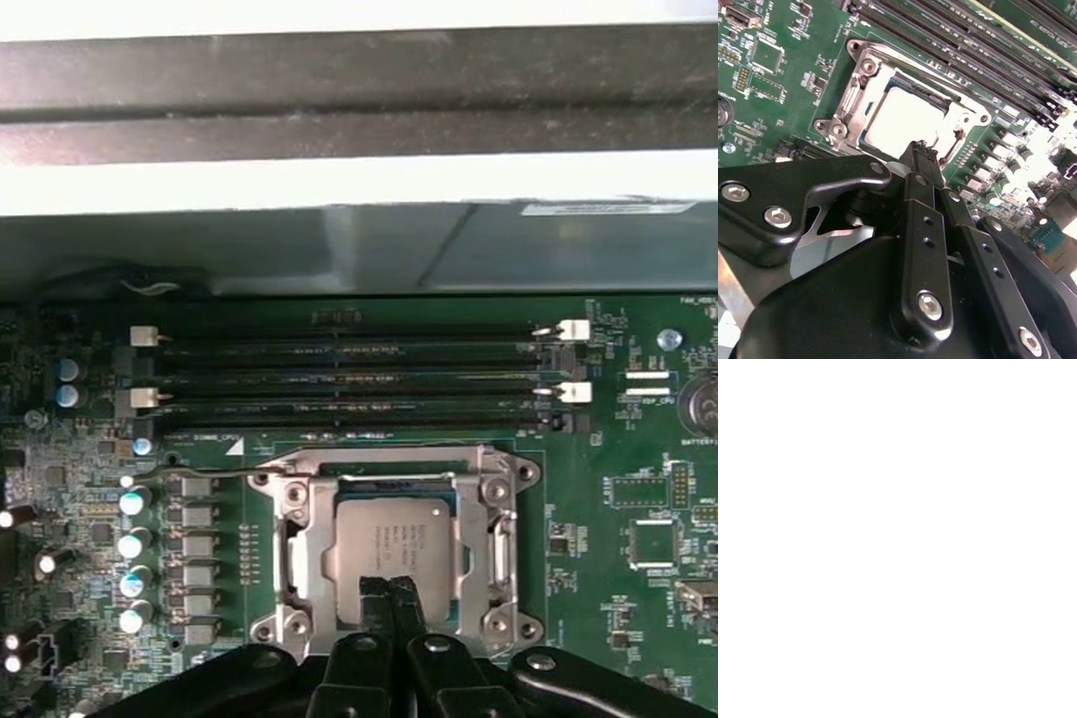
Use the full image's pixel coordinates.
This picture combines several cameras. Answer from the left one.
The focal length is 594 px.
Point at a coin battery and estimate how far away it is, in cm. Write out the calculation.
Location: (709, 404)
Opposite edges: (714, 374), (714, 437)
Span in the image = 437 - 374 = 63 px
Physical span ≈ 2.2 cm
Depth = focal length · physical span / span in the image = 594 · 2.2 / 63 = 20.7 cm
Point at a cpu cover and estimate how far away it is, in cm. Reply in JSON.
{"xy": [299, 517], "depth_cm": 20.8}
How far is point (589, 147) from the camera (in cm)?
6.3
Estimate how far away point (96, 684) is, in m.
0.212
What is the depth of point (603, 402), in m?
0.210
